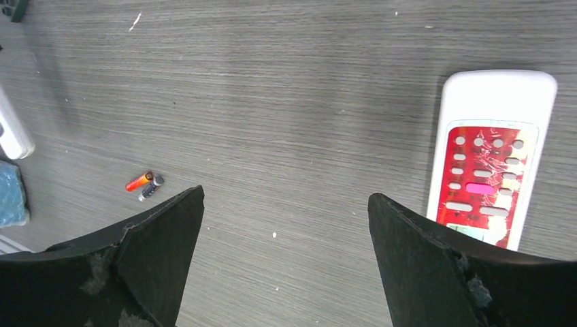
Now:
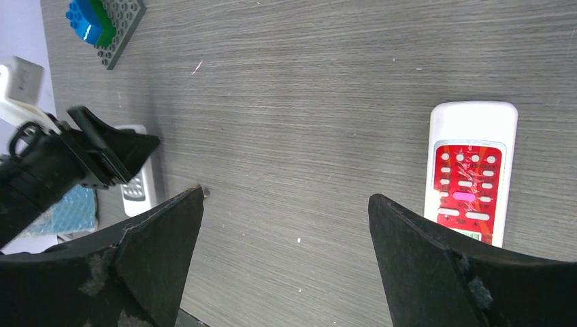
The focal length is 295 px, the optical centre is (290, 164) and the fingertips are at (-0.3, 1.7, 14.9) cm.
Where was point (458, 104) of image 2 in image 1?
[480, 74]
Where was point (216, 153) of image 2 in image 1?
[168, 133]
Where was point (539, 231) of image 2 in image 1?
[559, 226]
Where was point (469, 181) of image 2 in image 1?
[488, 171]
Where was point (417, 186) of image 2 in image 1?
[419, 174]
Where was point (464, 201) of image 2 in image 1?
[479, 194]
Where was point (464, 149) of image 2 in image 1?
[485, 132]
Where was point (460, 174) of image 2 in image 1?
[477, 162]
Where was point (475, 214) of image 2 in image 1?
[491, 209]
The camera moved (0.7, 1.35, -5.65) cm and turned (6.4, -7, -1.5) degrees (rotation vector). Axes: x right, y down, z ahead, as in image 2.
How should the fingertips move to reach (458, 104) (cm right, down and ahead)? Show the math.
Same point in image 1: (480, 74)
Lens distortion: small
With the camera's turn undone = (480, 74) rotated by (-6.4, 7, 1.5) degrees = (531, 108)
Parallax in x = 531 - 458 = 73 px
Pixels from centre = 531 - 290 = 241 px
Depth = (focal length · move right - pixels from centre · move ahead) / parallax = (295 · 0.7 - 241 · (-5.65)) / 73 = (206.5 - (-1361.65)) / 73 = 1568.15 / 73 = 21.5 cm
Right of the camera ≈ 12.4 cm
Down from the camera ≈ -4.4 cm
Offset = (right, down, depth) - fingertips = (12.4, -4.4, 21.5) - (-0.3, 1.7, 14.9) = (12.7, -6.1, 6.6) cm
Is that point where the fingertips would close? no
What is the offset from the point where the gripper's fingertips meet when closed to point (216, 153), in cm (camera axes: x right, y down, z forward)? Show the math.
Same point in image 1: (168, 133)
Lens distortion: small
With the camera's turn undone = (168, 133) rotated by (-6.4, 7, 1.5) degrees = (209, 164)
Parallax in y = 164 - 153 = 11 px
Pixels from centre = 164 - 164 = 0 px
Depth = (focal length · move down - pixels from centre · move ahead) / parallax = (295 · 1.35 - 0 · (-5.65)) / 11 = (398.25 - 0) / 11 = 398.25 / 11 = 36.2 cm
Right of the camera = (x - centre x) · depth / focal length = (216 - 290) · 36.2 / 295 = -9.1 cm
Down from the camera = (y - centre y) · depth / focal length = (153 - 164) · 36.2 / 295 = -1.3 cm
Offset = (right, down, depth) - fingertips = (-9.1, -1.3, 36.2) - (-0.3, 1.7, 14.9) = (-8.8, -3.0, 21.3) cm
Is that point where the fingertips would close? no
